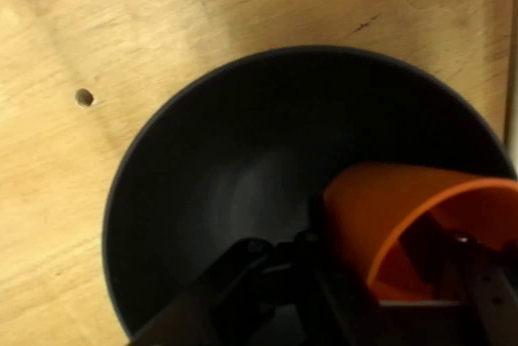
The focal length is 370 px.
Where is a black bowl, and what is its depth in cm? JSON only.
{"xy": [305, 110], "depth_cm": 18.3}
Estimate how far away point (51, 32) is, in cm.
19.1
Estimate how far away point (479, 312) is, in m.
0.083
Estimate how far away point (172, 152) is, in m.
0.152
